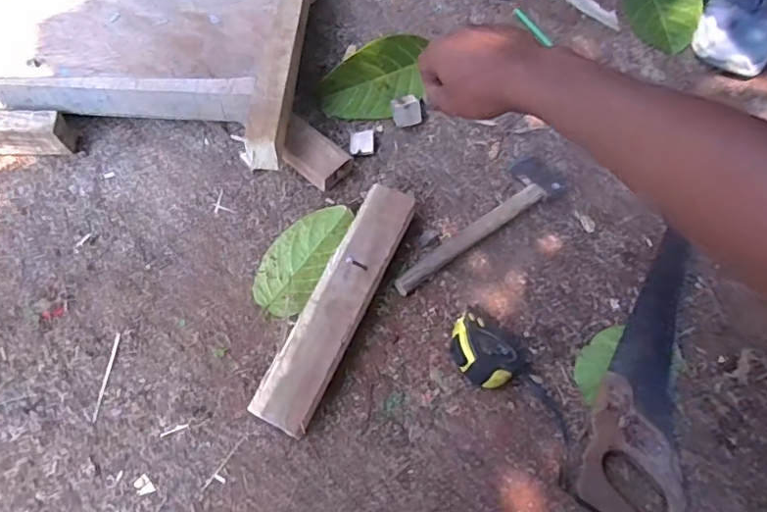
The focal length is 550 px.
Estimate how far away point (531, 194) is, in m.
0.69
